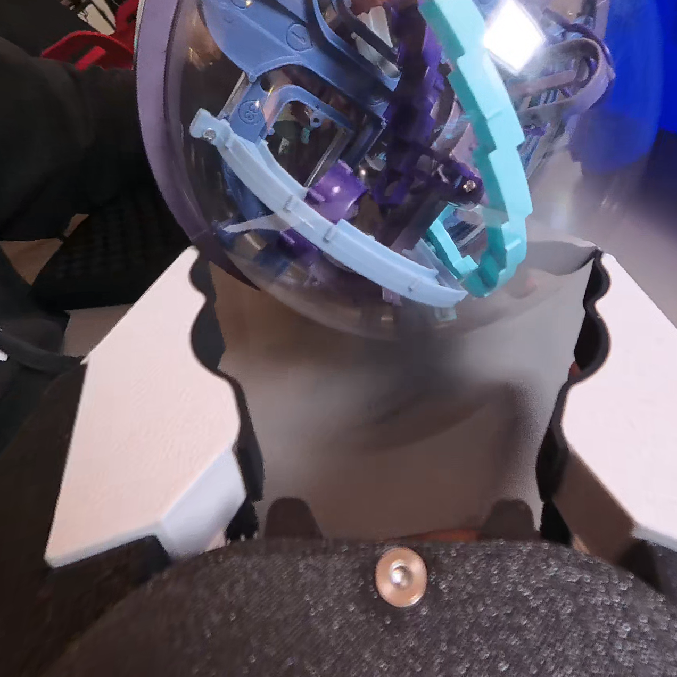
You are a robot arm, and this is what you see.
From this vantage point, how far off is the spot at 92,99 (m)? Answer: Around 0.367 m.
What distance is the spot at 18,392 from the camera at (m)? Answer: It's about 0.306 m away.
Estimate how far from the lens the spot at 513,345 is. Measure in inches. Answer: Maybe 7.0 in.
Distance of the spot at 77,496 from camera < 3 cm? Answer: no
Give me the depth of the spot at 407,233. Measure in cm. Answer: The spot at 407,233 sits about 10.4 cm away.
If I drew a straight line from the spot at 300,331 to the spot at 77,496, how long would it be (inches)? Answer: roughly 6.9 in
